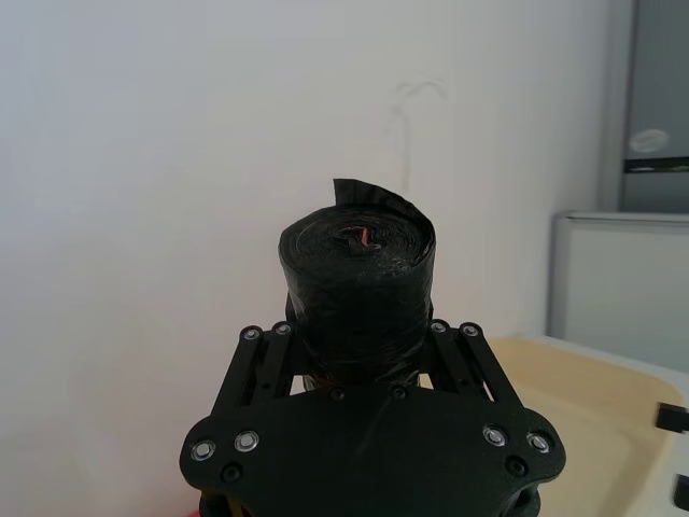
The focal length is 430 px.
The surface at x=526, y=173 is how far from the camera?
70.3 cm
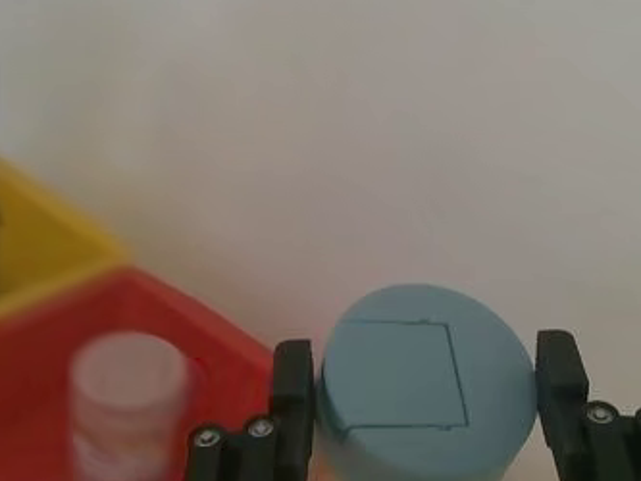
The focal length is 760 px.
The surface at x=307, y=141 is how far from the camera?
42.5 cm
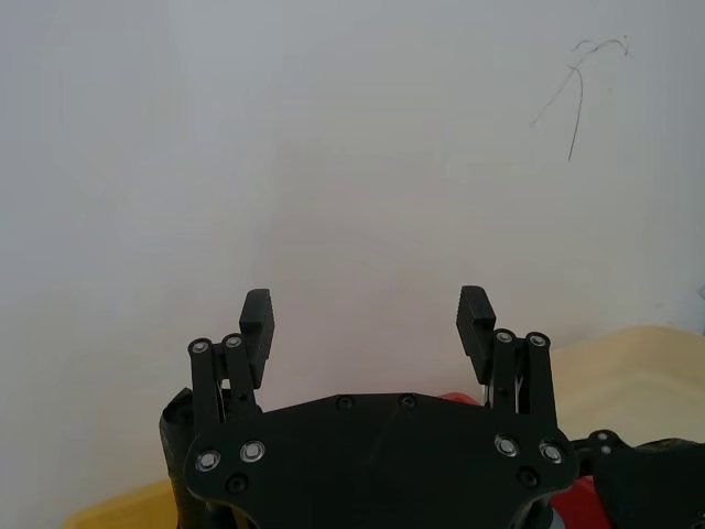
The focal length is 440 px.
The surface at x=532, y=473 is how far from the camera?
9.9 cm
